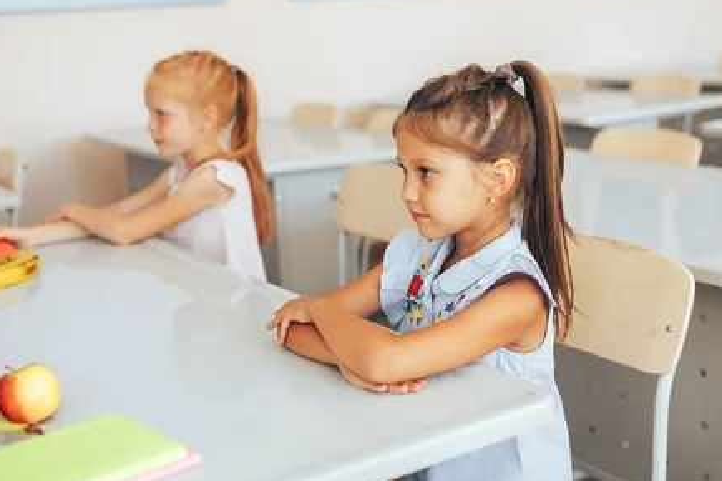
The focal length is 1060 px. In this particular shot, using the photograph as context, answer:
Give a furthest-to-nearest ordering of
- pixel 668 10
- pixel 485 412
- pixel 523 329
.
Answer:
pixel 668 10 > pixel 523 329 > pixel 485 412

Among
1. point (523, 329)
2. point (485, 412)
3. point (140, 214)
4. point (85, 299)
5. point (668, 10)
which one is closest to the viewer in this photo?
point (485, 412)

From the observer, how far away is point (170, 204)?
2083 mm

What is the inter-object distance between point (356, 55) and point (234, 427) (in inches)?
157

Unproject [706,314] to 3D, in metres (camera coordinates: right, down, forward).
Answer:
(0.61, 0.13, 1.85)

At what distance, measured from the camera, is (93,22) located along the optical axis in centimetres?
427

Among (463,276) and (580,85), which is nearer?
(463,276)

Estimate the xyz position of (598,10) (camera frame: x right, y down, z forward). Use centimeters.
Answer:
(130, -126, 573)

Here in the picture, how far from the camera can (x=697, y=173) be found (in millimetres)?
2476

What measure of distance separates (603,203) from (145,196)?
0.99 meters

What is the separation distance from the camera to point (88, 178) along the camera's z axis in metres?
4.38

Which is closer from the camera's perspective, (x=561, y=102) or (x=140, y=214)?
(x=140, y=214)

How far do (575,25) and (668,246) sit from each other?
404 centimetres

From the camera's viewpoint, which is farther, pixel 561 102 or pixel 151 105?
pixel 561 102

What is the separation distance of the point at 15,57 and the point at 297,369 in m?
3.29

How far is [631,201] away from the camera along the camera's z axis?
87.7 inches

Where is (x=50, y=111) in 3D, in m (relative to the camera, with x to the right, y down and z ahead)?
(-1.24, -0.51, 4.24)

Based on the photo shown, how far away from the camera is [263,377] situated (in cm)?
122

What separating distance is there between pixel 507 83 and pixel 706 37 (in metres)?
5.33

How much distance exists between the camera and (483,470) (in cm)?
131

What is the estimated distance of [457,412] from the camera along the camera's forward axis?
107 cm

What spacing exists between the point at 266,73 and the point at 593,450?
299 cm

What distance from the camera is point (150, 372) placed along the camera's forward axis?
1.26 m
